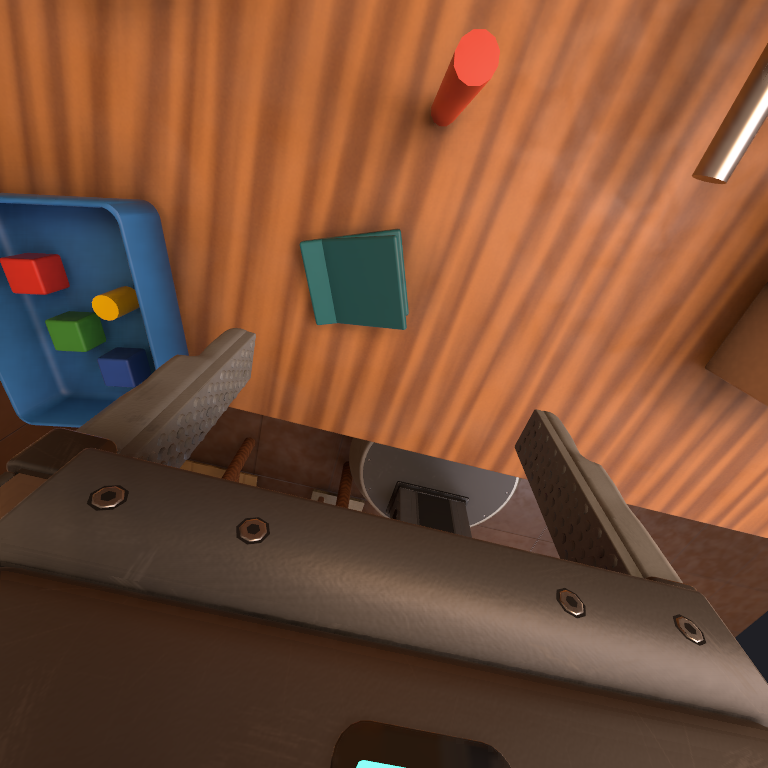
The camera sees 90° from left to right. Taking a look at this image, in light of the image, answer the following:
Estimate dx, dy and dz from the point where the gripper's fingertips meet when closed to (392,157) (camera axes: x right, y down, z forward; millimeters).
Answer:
(2, -147, 92)

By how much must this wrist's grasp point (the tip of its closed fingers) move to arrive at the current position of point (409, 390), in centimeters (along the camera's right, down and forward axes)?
(1.8, 0.2, 16.9)

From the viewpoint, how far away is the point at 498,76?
0.22 m

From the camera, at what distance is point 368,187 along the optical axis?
253mm

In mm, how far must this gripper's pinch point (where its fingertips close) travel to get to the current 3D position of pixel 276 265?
174

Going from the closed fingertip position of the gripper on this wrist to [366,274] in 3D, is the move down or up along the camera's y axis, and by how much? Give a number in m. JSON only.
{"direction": "up", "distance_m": 0.075}

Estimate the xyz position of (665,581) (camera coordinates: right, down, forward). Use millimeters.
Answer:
(63, 44, 86)

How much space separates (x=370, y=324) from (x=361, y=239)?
0.06 meters

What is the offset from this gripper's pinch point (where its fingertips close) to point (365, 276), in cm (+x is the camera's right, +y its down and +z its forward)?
(-1.6, -7.4, 10.1)

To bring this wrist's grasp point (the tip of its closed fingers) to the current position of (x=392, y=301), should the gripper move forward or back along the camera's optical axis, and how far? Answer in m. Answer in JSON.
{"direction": "forward", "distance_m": 0.098}

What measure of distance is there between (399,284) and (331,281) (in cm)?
5.6

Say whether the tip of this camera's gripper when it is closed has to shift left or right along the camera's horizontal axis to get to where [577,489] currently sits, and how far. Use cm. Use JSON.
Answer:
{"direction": "right", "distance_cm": 5.4}

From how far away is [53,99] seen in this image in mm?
236

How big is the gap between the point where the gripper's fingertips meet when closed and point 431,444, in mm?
204

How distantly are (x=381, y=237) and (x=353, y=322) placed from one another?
65 mm

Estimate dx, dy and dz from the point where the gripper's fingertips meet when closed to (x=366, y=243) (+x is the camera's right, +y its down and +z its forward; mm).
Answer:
(-15, -92, 89)

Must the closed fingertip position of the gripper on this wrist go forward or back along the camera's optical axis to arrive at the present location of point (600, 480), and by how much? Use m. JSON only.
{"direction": "back", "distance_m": 0.035}

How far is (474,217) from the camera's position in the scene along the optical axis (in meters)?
0.26

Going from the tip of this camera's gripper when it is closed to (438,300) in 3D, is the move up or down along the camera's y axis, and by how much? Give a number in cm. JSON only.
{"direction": "up", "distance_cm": 6.6}

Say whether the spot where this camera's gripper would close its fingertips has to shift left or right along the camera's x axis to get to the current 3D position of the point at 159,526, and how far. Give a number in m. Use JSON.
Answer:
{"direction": "left", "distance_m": 0.034}
